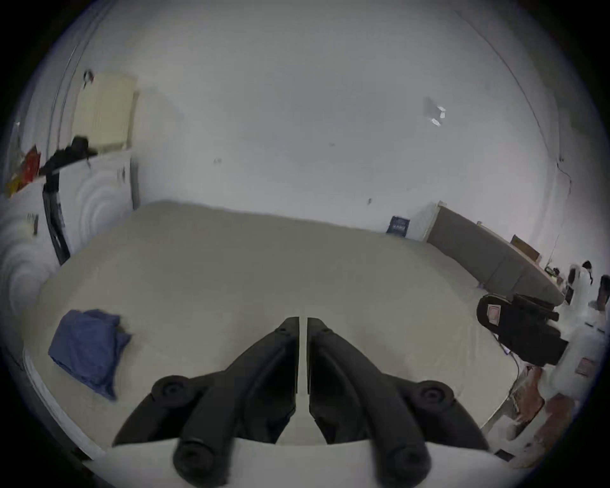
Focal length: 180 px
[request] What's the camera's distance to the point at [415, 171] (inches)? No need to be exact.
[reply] 40 inches
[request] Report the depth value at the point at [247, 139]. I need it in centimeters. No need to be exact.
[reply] 86 centimeters
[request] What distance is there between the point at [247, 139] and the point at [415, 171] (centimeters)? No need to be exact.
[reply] 109 centimeters
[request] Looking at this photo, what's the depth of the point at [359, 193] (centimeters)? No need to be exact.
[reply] 107 centimeters
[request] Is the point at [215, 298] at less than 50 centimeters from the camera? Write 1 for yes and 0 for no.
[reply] 1
